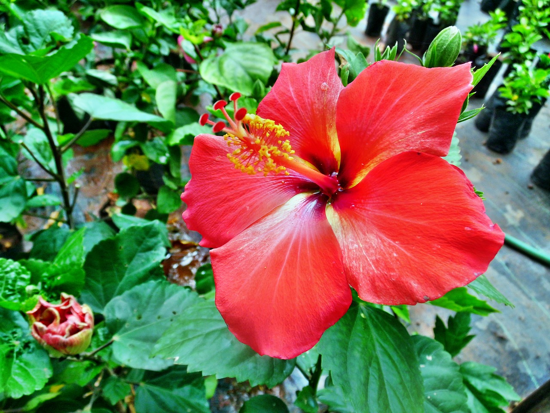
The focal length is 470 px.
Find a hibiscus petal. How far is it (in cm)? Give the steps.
Location: (412, 231)
Opposite edges: (337, 234), (496, 226)
Size in the image = sqrt((496 - 337)^2 + (234 - 226)^2) = 159 px
Real size: about 5.4 cm
Depth = focal length * real size / size in the image = 470 * 5.4 / 159 = 16.0 cm
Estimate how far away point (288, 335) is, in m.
0.17
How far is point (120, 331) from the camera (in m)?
0.28
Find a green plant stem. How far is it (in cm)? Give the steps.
Location: (55, 154)
Opposite edges: (38, 86), (72, 227)
Size in the image = sqrt((72 - 38)^2 + (227 - 86)^2) = 145 px
Real size: about 10.8 cm
Depth = focal length * real size / size in the image = 470 * 10.8 / 145 = 35.0 cm
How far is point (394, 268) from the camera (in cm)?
15.9
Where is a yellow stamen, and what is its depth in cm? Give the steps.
Location: (259, 146)
Opposite edges: (224, 136), (291, 156)
Size in the image = sqrt((291 - 224)^2 + (156 - 136)^2) = 70 px
Real size: about 2.8 cm
Depth = focal length * real size / size in the image = 470 * 2.8 / 70 = 18.8 cm
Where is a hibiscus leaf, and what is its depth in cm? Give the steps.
Location: (217, 348)
Opposite edges: (169, 328), (285, 377)
Size in the image = sqrt((285 - 169)^2 + (377 - 328)^2) = 126 px
Real size: about 6.0 cm
Depth = focal length * real size / size in the image = 470 * 6.0 / 126 = 22.4 cm
